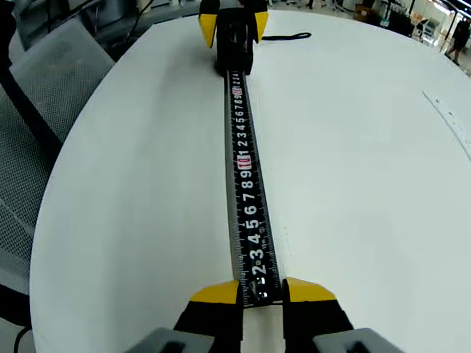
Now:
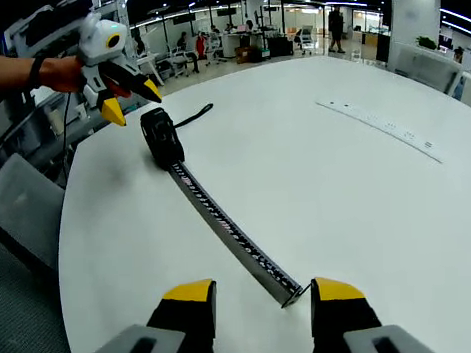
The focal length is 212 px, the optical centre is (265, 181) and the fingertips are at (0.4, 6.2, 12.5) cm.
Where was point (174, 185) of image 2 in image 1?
[220, 94]
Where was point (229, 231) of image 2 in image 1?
[245, 172]
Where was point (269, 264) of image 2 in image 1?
[265, 241]
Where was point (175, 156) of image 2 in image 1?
[241, 66]
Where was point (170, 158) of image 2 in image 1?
[234, 65]
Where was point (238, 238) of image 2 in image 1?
[250, 187]
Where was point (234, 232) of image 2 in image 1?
[252, 175]
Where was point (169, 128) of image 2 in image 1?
[245, 32]
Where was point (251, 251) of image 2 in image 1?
[255, 212]
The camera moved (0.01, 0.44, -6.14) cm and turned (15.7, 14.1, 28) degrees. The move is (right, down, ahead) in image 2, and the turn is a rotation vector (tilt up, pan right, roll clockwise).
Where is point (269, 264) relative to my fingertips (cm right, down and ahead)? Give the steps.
Match in image 1: (265, 241)
Lens distortion: small
Corrected for the turn = (265, 241) rotated by (-15.7, -14.1, -28) degrees = (258, 315)
Shift in y = 315 - 264 = 51 px
Pixels from centre = 315 - 181 = 134 px
Depth = (focal length * move down - pixels from centre * move ahead) / shift = (212 * 0.44 - 134 * (-6.14)) / 51 = (93.28 - (-822.76)) / 51 = 916.04 / 51 = 18.0 cm
Right of the camera: about 0.3 cm
Down from the camera: about 7.4 cm
From the fingertips = (right, down, depth) - fingertips = (0.3, 7.4, 18.0) - (0.4, 6.2, 12.5) = (-0.1, 1.2, 5.5) cm
Between the fingers? no
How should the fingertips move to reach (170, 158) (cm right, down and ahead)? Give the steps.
Match in image 1: (234, 65)
Lens distortion: noticeable, but triangulation still works here
Corrected for the turn = (234, 65) rotated by (-15.7, -14.1, -28) degrees = (146, 163)
Shift in x = 146 - 170 = -24 px
Pixels from centre = 146 - 265 = -119 px
Depth = (focal length * move right - pixels from centre * move ahead) / shift = (212 * 0.01 - (-119) * (-6.14)) / (-24) = (2.12 - 730.66) / (-24) = -728.54 / (-24) = 30.4 cm
Right of the camera: about -14.8 cm
Down from the camera: about -3.6 cm
From the fingertips = (right, down, depth) - fingertips = (-14.8, -3.6, 30.4) - (0.4, 6.2, 12.5) = (-15.2, -9.8, 17.9) cm
Between the fingers? no
